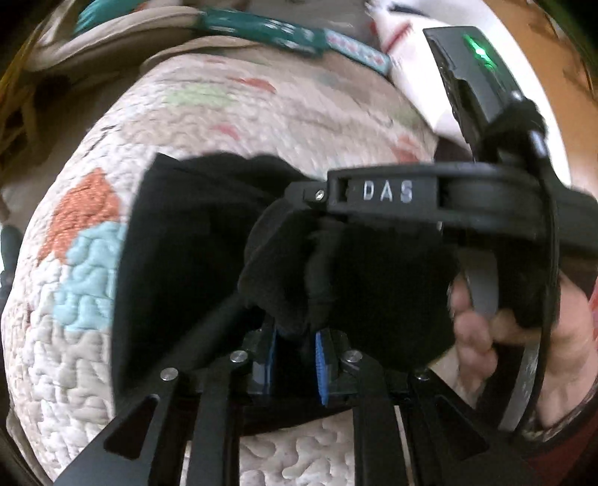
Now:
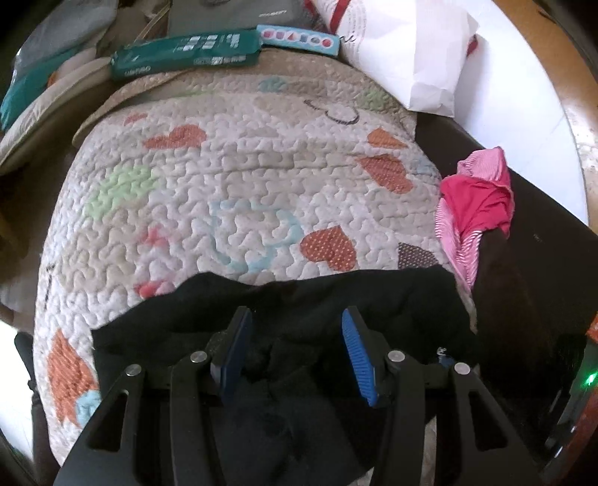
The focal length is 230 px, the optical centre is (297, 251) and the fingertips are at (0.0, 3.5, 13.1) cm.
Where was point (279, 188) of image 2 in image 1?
[329, 141]
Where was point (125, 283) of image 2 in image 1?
[194, 146]
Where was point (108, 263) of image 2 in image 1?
[181, 131]
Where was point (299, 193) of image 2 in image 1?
[343, 149]
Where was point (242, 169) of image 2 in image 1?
[303, 119]
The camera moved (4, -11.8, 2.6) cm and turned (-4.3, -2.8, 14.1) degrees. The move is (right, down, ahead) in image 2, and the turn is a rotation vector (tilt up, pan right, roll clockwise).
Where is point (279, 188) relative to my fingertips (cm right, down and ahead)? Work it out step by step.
Same point in image 1: (329, 141)
Lens distortion: too large to triangulate
Depth: about 26.9 cm
Right of the camera: about -2.2 cm
Down from the camera: about -7.6 cm
Offset = (right, down, depth) - fingertips = (-2.2, -7.6, 26.9) - (0.0, 3.5, 13.1) = (-2.2, -11.1, 13.8) cm
Between the fingers? no
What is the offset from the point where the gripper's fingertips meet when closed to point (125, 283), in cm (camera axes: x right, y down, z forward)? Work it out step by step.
Same point in image 1: (194, 146)
Lens distortion: too large to triangulate
Depth: about 16.4 cm
Right of the camera: about -15.6 cm
Down from the camera: about 2.9 cm
Offset = (right, down, depth) - fingertips = (-15.6, 2.9, 16.4) - (0.0, 3.5, 13.1) = (-15.6, -0.6, 3.3) cm
Between the fingers? no
